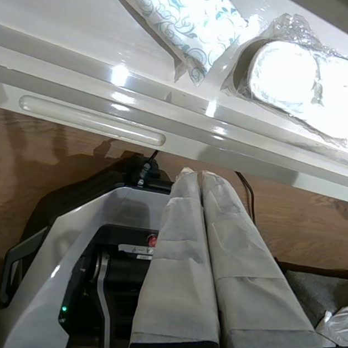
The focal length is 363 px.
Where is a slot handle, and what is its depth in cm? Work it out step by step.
Location: (91, 120)
Endpoints: (19, 101), (164, 140)
Size in the image = sqrt((164 - 19)^2 + (140 - 101)^2) = 150 px
Real size: about 12.0 cm
Depth = focal length * real size / size in the image = 363 * 12.0 / 150 = 29.0 cm
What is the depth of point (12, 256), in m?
0.766
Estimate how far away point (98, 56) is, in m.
0.473
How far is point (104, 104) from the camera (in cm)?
29.4
